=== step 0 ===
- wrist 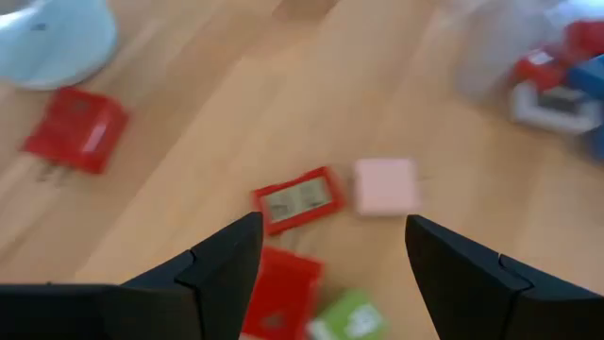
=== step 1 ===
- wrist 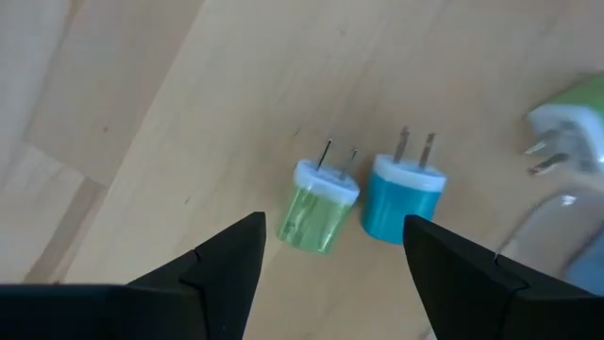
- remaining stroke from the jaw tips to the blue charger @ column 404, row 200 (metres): 0.023
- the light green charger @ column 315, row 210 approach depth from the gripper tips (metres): 0.023
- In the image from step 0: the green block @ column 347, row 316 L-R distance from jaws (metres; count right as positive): 0.016
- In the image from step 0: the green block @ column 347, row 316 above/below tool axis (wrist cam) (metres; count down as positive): 0.092
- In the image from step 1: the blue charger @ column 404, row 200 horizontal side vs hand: right
